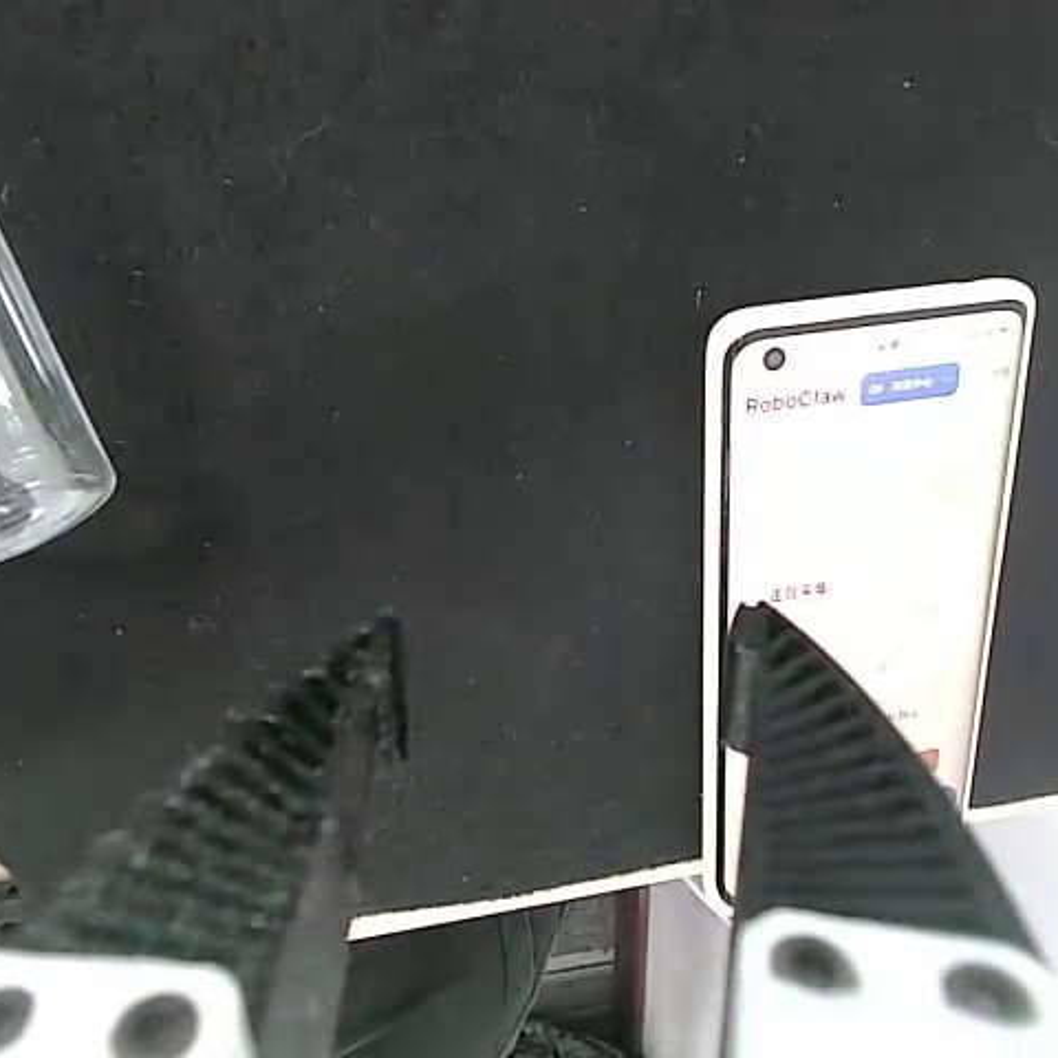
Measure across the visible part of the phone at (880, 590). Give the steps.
Physical span: about 7.3 cm
Edges: (705, 589), (998, 591)
Span in pixels = sqrt((998 - 705)^2 + (591 - 589)^2) = 293 px
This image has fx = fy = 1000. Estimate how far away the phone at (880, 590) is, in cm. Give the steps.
Depth = focal length * physical span / span in pixels = 1000 * 7.3 / 293 = 24.9 cm
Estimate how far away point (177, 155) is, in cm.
18.1
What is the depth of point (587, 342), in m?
0.206
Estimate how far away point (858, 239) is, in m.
0.206
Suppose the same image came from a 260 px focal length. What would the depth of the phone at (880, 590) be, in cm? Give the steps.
Depth = focal length * physical span / span in pixels = 260 * 7.3 / 293 = 6.5 cm
